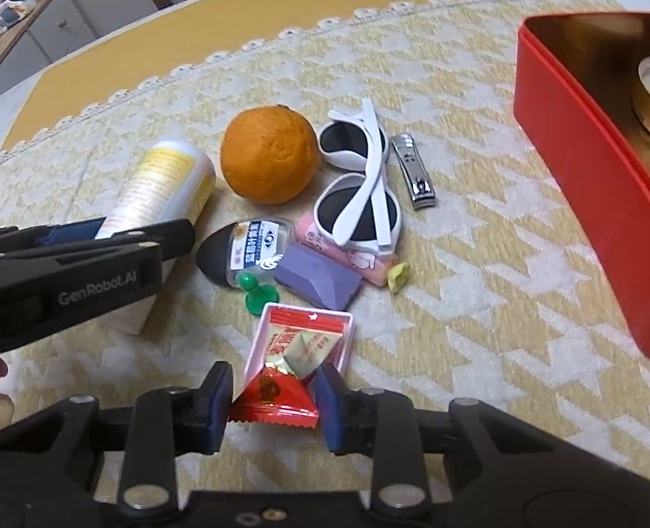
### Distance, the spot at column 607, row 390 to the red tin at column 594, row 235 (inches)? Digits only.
2.9

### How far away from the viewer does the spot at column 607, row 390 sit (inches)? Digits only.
6.0

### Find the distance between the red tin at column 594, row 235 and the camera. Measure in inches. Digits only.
7.2

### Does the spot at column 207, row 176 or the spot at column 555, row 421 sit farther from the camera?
spot at column 207, row 176

